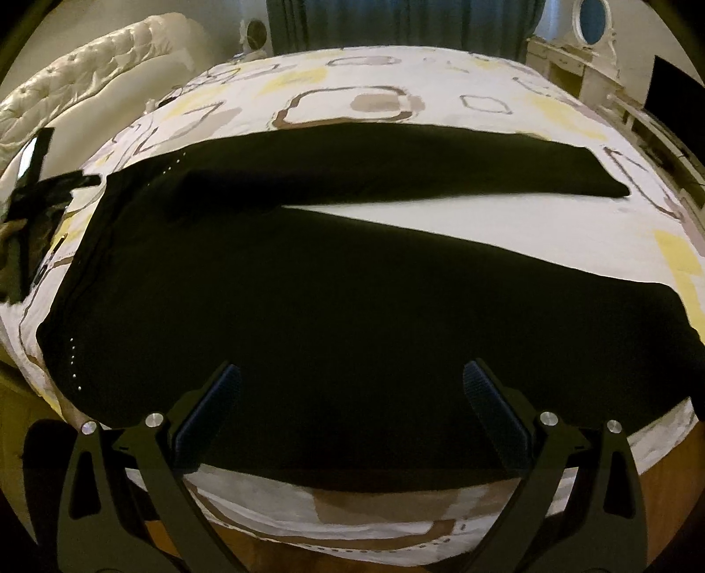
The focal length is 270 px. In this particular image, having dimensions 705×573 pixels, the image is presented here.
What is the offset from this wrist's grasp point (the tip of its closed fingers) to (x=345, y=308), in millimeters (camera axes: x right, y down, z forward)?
(-6, -21, 47)

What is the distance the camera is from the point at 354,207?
23.9 cm

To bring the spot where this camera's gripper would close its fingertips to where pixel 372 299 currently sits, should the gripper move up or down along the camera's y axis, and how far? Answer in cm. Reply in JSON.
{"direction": "up", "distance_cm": 2.6}

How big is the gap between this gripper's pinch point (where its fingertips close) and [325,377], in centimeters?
3.5

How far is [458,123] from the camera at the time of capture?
356 mm

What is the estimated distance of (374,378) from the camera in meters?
0.15

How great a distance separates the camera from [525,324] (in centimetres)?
15.8

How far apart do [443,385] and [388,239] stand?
0.11m

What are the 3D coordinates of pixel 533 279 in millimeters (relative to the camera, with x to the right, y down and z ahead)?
(139, -4, 176)

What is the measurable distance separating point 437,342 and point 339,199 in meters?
0.15

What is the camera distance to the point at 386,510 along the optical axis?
12.0 centimetres

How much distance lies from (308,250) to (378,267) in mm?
55

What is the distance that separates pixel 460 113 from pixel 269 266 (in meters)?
0.43

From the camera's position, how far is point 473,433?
12.8cm

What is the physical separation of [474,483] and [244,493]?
5.84 inches

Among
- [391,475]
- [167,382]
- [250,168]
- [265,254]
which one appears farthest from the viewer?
[250,168]

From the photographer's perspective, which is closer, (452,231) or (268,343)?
(268,343)

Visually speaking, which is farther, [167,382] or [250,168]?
[250,168]

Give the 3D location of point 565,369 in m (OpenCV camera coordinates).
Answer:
(0.146, 0.058, 0.136)

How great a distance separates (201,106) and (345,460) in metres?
0.91

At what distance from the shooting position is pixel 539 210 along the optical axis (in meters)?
0.23

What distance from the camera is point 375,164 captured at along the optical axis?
0.26 meters

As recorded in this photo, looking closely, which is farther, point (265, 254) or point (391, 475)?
point (265, 254)

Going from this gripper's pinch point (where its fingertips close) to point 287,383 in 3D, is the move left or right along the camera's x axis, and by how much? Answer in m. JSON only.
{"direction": "left", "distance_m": 0.040}

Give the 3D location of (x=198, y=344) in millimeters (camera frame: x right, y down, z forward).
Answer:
(-110, 43, 168)

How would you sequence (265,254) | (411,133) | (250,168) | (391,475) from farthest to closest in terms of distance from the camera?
(411,133), (250,168), (265,254), (391,475)

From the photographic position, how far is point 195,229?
0.23m
